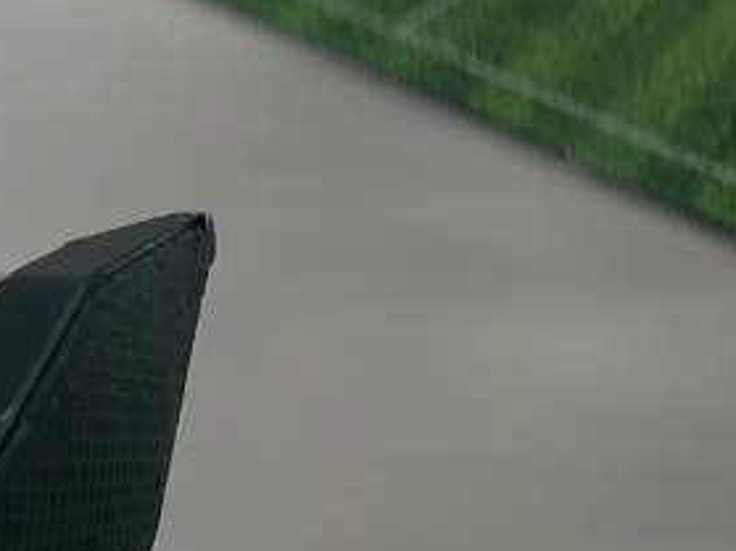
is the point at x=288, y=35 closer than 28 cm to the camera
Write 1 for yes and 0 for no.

1

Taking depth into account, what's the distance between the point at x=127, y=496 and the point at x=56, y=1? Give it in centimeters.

About 16.8 cm.

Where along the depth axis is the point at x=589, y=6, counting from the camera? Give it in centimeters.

About 23.8 cm.

